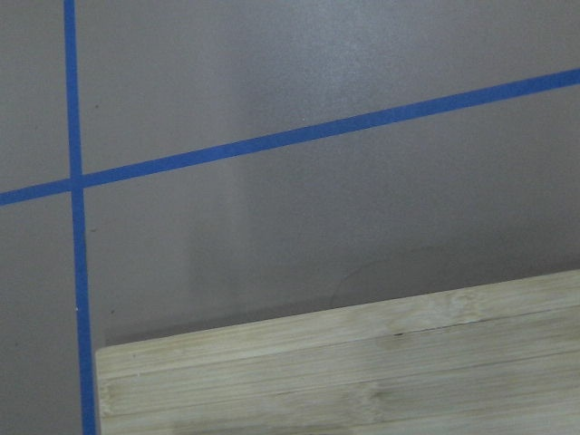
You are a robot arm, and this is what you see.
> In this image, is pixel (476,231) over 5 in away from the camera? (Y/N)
Y.
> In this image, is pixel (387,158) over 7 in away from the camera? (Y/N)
Y.
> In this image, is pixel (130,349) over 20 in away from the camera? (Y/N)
N.
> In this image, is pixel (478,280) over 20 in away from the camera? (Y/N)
N.
